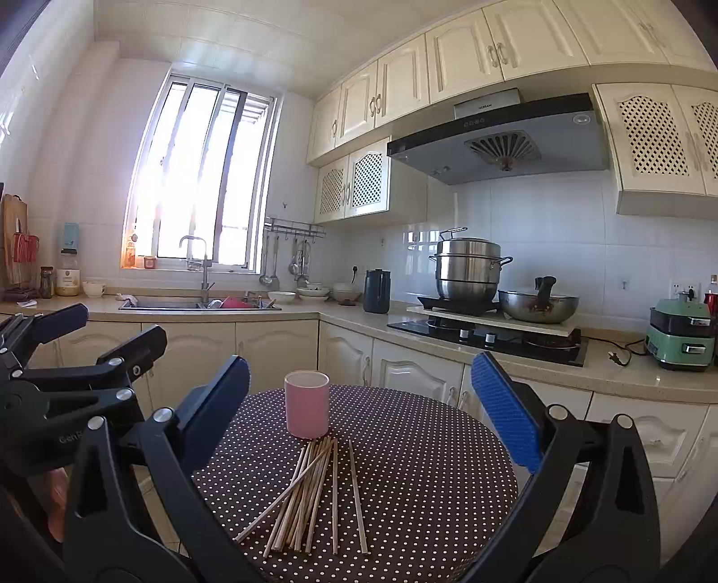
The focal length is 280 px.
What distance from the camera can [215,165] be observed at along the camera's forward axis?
5.241 feet

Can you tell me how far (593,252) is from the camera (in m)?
0.873

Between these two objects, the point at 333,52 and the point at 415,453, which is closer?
the point at 415,453

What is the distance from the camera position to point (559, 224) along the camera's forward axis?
1002 millimetres

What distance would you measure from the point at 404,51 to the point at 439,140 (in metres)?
0.761

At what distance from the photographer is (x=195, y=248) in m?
1.511

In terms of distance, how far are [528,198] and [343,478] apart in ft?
4.414

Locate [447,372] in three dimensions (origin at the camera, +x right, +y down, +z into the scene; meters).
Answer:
(0.278, 0.306, 0.802)

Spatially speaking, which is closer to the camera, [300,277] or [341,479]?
[341,479]

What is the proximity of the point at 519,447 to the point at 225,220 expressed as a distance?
75.88 inches

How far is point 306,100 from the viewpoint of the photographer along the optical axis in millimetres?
1872

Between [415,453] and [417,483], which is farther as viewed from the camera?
[415,453]

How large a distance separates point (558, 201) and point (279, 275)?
173.2 cm

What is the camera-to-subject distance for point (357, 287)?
2.075 m

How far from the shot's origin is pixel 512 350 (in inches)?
29.49

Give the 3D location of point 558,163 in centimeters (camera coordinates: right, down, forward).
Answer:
(88.1, -49.9, 91.4)

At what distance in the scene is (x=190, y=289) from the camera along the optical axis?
142.6cm

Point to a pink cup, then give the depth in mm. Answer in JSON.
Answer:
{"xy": [306, 404], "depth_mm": 433}
